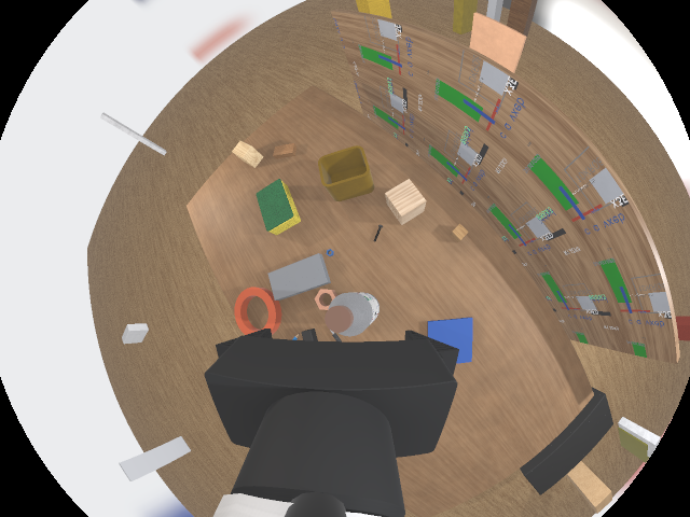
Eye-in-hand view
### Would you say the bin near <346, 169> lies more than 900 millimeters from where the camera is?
No

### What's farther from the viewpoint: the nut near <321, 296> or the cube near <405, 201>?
nut

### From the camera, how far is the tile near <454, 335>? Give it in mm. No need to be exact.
359

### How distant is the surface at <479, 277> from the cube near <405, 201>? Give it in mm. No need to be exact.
197

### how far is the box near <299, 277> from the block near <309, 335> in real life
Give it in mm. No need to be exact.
114

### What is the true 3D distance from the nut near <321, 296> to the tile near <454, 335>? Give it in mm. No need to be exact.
260

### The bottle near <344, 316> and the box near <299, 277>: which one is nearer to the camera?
bottle

